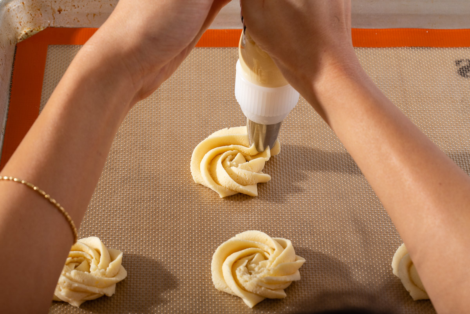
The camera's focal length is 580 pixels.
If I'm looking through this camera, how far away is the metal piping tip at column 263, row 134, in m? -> 0.443
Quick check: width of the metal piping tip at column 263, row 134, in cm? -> 2.2
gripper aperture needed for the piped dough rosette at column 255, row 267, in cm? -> 6.8
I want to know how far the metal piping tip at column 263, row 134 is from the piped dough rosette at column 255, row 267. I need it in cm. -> 9.9
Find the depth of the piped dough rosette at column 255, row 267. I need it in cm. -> 42.0
